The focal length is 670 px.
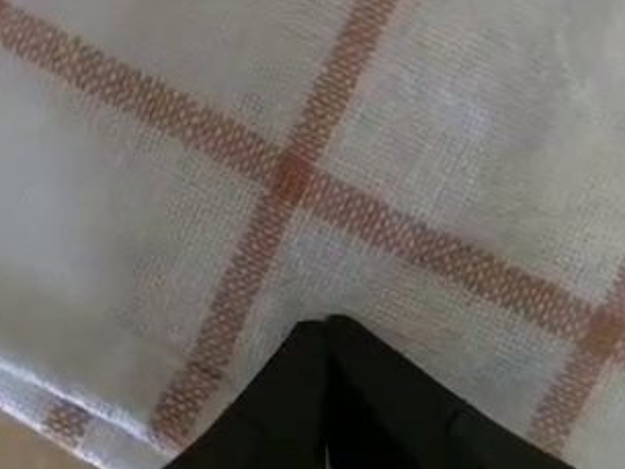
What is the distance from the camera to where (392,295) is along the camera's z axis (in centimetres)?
10.1

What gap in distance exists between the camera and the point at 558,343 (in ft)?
0.335

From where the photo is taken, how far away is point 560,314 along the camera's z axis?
10.2cm

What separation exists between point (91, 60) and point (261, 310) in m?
0.046

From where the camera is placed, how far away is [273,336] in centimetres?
10.1

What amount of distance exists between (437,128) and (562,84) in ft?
0.065

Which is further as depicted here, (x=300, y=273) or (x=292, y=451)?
(x=300, y=273)

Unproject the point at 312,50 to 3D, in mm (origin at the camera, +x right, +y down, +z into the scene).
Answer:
(0, -28, 100)

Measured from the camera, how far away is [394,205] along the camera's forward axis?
0.101m

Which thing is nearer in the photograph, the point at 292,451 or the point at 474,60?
the point at 292,451

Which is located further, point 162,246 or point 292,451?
point 162,246

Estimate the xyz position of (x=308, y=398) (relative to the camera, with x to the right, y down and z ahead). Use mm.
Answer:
(-1, 19, 76)

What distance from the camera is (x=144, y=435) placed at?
0.098 metres

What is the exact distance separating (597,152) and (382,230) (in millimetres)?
34

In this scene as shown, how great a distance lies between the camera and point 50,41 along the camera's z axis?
0.323 feet

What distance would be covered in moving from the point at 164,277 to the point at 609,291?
0.220 ft

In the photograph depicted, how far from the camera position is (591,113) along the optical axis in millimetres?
102

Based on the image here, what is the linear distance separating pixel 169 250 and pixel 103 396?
0.024 m

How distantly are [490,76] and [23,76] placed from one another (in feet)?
0.232

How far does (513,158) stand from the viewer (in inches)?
3.99

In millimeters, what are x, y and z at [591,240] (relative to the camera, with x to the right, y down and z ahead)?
(42, 1, 102)
